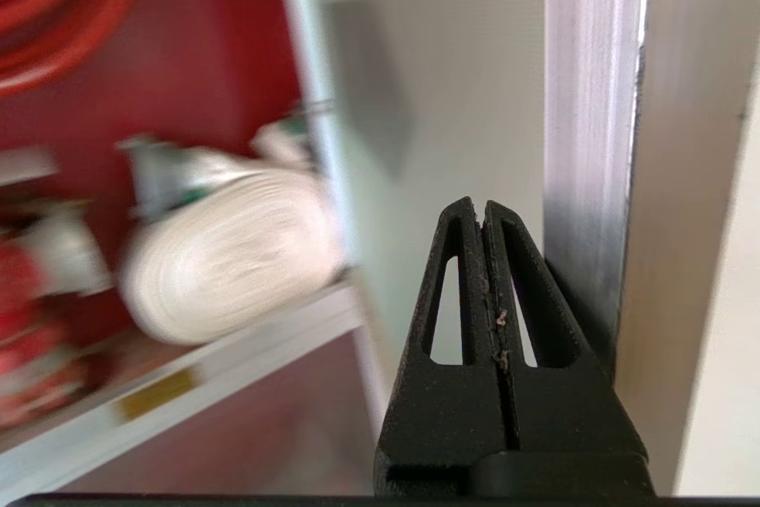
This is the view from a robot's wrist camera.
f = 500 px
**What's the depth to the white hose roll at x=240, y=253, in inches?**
From the viewpoint of this photo, the white hose roll at x=240, y=253 is 26.6 inches away.

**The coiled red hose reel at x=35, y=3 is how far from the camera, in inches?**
The camera sees the coiled red hose reel at x=35, y=3 at a depth of 17.7 inches.

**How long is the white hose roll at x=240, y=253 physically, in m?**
In real life, the white hose roll at x=240, y=253 is about 0.274 metres long.

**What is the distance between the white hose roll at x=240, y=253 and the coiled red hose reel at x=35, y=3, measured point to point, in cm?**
The Euclidean distance from the white hose roll at x=240, y=253 to the coiled red hose reel at x=35, y=3 measures 34.2 centimetres.

